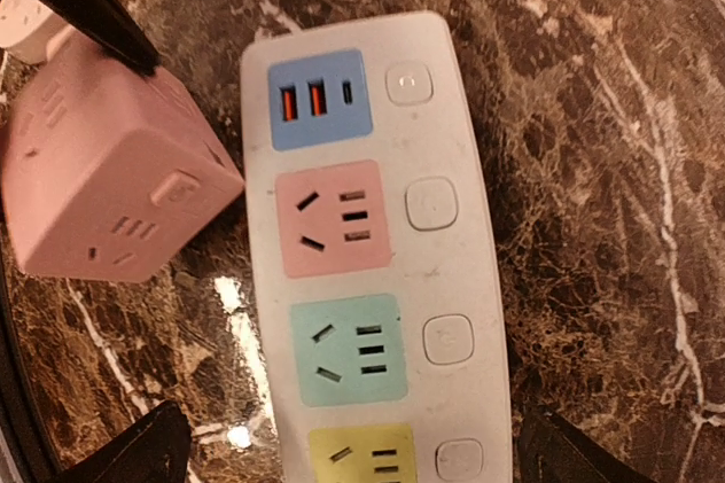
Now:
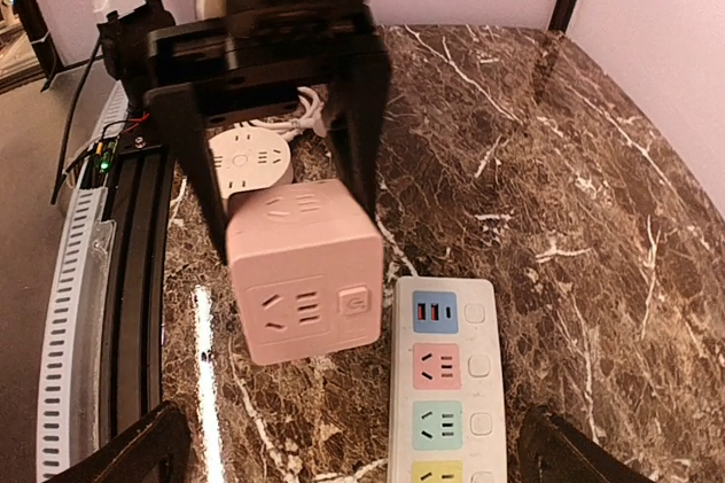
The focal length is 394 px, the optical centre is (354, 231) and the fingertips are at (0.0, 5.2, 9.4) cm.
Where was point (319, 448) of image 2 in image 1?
[188, 385]
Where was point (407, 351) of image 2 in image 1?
[266, 196]
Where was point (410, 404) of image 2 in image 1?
[284, 312]
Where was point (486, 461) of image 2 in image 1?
[465, 418]
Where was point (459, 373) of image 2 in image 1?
[385, 227]
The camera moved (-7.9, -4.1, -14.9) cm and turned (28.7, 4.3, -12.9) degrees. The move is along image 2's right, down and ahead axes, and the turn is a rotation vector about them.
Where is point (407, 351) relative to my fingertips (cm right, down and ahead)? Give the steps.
In image 1: (266, 196)
Lens distortion: small
With the camera's turn undone = (266, 196) rotated by (-28.7, -4.3, 12.9) degrees = (213, 377)
Parallax in x = 213 - 407 = -194 px
Pixels from centre = 213 - 354 = -141 px
Depth = (focal length · move right - pixels from centre · move ahead) / parallax = (394 · (-7.9) - (-141) · (-14.9)) / (-194) = (-3112.6 - 2100.9) / (-194) = -5213.5 / (-194) = 26.9 cm
Right of the camera ≈ 3.8 cm
Down from the camera ≈ 8.5 cm
Offset = (right, down, depth) - fingertips = (3.8, 8.5, 26.9) - (0.0, 5.2, 9.4) = (3.8, 3.3, 17.5) cm
Between the fingers? no
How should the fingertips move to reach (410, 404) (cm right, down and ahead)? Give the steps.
In image 1: (284, 312)
Lens distortion: small
With the camera's turn undone = (284, 312) rotated by (-28.7, -4.3, 12.9) degrees = (181, 538)
Parallax in x = 181 - 410 = -229 px
Pixels from centre = 181 - 354 = -173 px
Depth = (focal length · move right - pixels from centre · move ahead) / parallax = (394 · (-7.9) - (-173) · (-14.9)) / (-229) = (-3112.6 - 2577.7) / (-229) = -5690.3 / (-229) = 24.8 cm
Right of the camera ≈ 3.8 cm
Down from the camera ≈ 11.7 cm
Offset = (right, down, depth) - fingertips = (3.8, 11.7, 24.8) - (0.0, 5.2, 9.4) = (3.8, 6.5, 15.4) cm
Between the fingers? no
